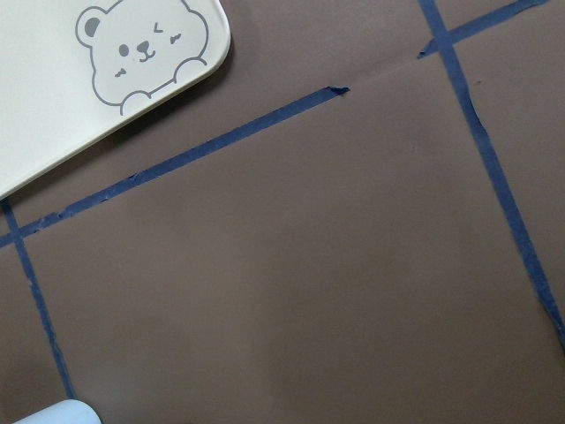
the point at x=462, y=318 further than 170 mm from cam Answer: Yes
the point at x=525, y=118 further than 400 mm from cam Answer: No
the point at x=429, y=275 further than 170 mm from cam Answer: Yes
